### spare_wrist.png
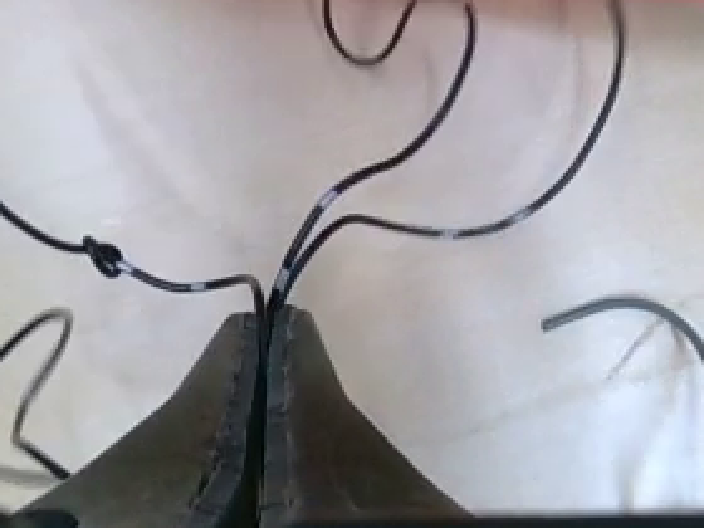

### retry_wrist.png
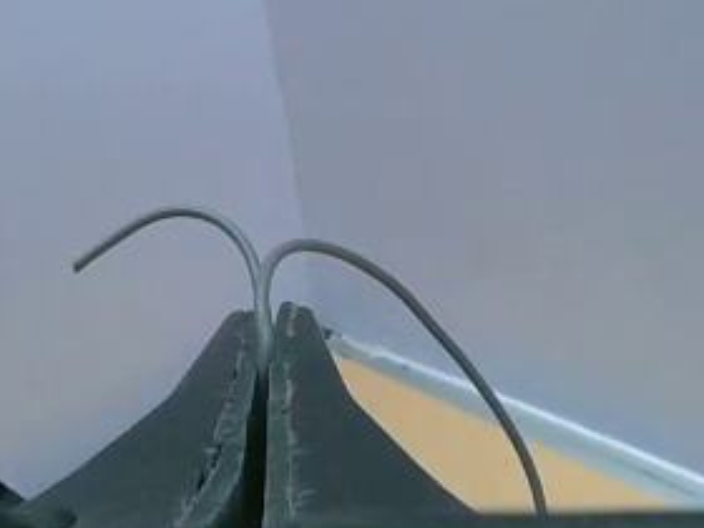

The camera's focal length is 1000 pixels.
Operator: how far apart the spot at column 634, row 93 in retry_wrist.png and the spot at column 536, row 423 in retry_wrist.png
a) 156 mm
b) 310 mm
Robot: b
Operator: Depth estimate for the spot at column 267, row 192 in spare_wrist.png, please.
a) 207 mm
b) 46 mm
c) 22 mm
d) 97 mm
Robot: a
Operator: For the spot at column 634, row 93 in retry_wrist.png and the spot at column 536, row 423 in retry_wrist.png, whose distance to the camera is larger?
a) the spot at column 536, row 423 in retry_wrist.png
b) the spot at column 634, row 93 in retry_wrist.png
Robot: a
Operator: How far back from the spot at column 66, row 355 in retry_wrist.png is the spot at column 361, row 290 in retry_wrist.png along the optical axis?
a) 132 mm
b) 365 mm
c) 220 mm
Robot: a
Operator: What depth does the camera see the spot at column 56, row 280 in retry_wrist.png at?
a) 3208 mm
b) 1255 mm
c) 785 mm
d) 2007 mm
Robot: c
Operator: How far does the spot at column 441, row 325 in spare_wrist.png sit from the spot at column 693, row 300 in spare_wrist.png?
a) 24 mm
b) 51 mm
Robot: b
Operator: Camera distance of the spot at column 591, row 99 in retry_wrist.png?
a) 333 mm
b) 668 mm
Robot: b
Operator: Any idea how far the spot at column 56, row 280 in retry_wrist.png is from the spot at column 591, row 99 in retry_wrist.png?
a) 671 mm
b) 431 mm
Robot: b
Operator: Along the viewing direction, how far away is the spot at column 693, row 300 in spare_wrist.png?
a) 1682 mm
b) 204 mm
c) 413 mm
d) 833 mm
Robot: b
